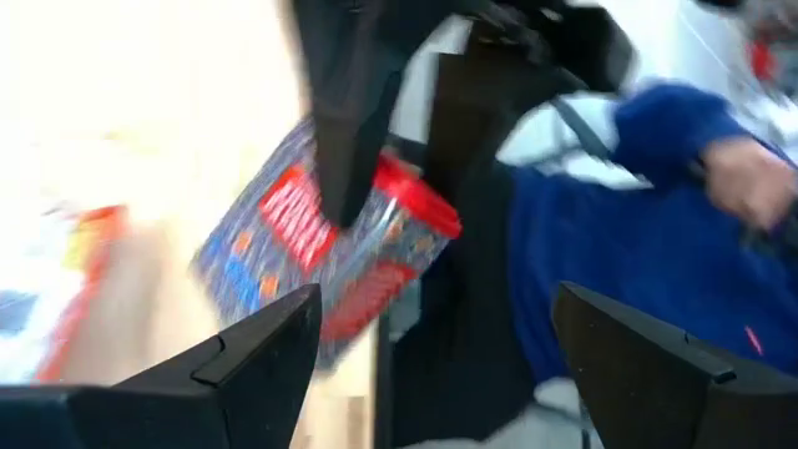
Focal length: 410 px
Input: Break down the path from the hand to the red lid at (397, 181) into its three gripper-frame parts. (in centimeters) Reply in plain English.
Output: Roughly 1.2 centimetres left, 2.8 centimetres up and 1.9 centimetres forward.
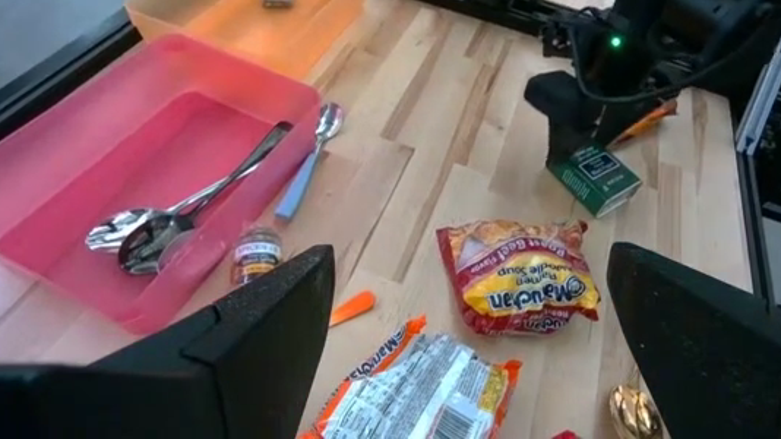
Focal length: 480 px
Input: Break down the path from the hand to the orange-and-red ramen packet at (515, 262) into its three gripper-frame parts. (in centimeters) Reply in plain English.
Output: Roughly 6.0 centimetres right, 14.3 centimetres down and 25.0 centimetres forward.
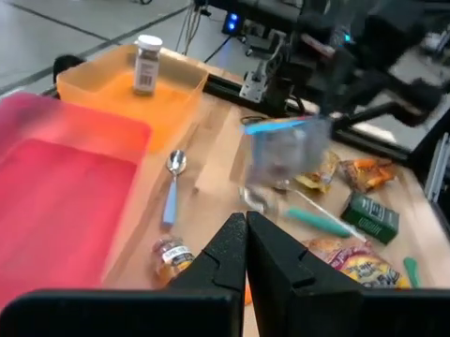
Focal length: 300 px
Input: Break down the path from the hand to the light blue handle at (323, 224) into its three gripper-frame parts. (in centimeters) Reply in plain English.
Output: Roughly 15.0 centimetres right, 17.6 centimetres down and 30.7 centimetres forward.
